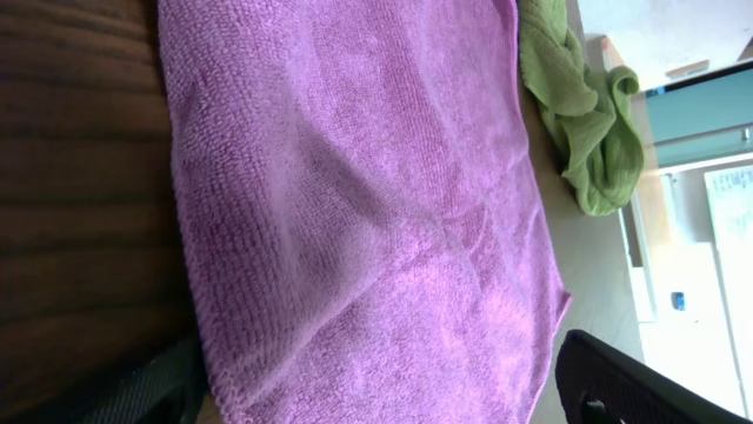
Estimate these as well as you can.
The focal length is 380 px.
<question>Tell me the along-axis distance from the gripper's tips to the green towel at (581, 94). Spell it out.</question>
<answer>Twelve inches.</answer>
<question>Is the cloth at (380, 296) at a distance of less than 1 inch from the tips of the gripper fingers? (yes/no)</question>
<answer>No.</answer>
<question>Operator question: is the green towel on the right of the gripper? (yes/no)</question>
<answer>Yes.</answer>
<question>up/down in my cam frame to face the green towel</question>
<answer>Up.</answer>
